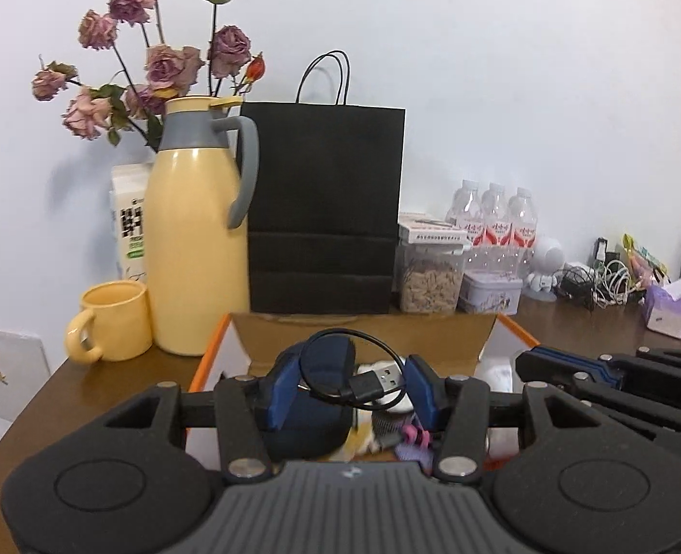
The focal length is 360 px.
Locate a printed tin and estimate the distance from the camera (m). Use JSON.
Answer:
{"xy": [490, 292], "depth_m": 0.581}

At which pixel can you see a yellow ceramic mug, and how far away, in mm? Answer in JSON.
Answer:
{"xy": [114, 322], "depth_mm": 372}

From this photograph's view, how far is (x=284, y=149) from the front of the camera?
515mm

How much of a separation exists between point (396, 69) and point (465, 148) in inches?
8.03

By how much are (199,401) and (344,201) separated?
470 millimetres

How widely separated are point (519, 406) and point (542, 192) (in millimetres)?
740

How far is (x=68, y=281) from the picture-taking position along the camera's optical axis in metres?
0.630

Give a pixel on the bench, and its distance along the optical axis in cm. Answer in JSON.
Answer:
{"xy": [110, 384], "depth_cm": 34.0}

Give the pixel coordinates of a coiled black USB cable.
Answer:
[351, 371]

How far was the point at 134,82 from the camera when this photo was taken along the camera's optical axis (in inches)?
20.94

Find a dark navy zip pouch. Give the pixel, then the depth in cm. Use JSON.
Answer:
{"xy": [308, 414], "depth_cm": 21.8}

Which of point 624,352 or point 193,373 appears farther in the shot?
point 624,352

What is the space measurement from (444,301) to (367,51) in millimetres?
473

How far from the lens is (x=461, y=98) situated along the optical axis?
61.0 centimetres

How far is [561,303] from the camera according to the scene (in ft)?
2.170

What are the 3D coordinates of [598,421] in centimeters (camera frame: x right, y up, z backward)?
(6.4, -3.6, -6.7)

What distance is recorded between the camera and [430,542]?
0.042 metres

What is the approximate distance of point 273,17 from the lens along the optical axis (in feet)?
1.734

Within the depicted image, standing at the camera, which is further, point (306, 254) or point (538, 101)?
point (538, 101)

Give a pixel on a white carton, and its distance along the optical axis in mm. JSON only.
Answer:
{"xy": [129, 221], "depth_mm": 444}

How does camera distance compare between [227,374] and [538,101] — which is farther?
[538,101]

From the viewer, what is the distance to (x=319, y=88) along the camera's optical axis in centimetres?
58.3

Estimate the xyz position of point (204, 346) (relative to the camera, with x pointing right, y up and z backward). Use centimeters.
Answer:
(-16.9, -8.5, -41.9)
